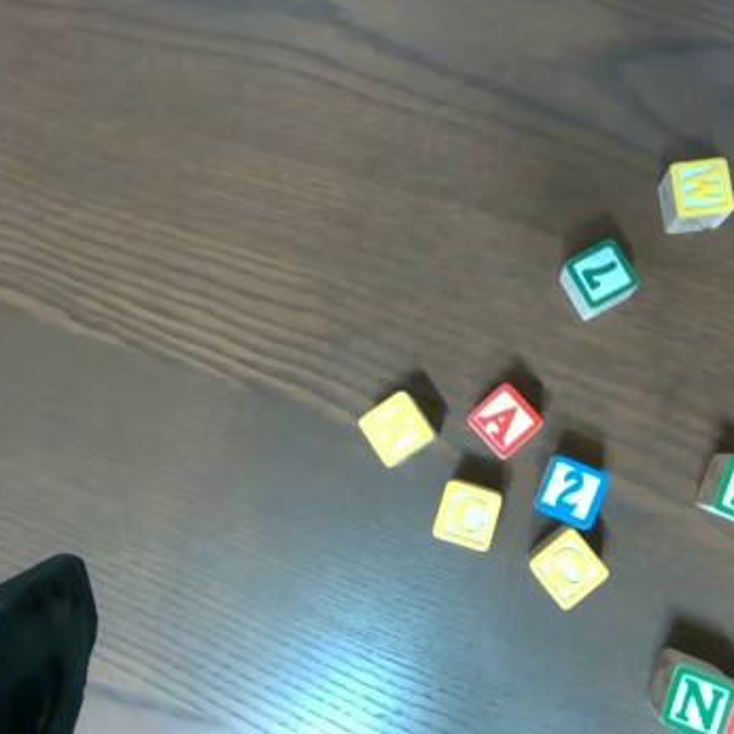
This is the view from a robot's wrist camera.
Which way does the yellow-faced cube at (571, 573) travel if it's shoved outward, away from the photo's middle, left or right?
right
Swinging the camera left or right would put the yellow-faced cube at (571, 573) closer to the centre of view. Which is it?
right
